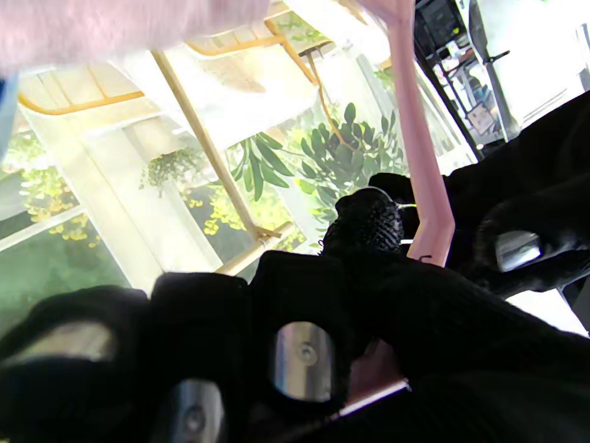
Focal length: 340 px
1000mm — is the point at <322, 218> closer than that to the camera? True or false?
Answer: true
Compute the depth difference, the point at <342, 75> minus the point at <255, 232>. Answer in mm. Leave out the unit.
Answer: 364
Need to know the nearer one: the point at <563, 322> or the point at <516, 336>.
Answer: point at <516, 336>
